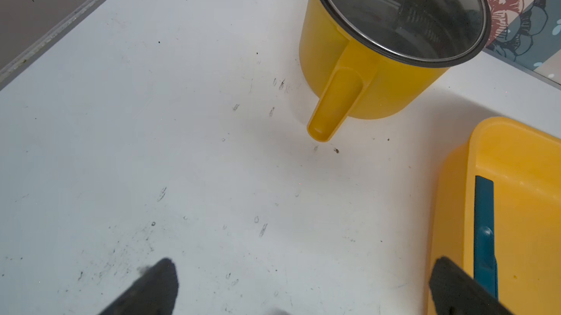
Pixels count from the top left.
Give me the depth of the handle @ (354,71). Round it.
19 centimeters.
narrower than 6.5 centimeters, the handle @ (354,71)? Return a boolean.
True
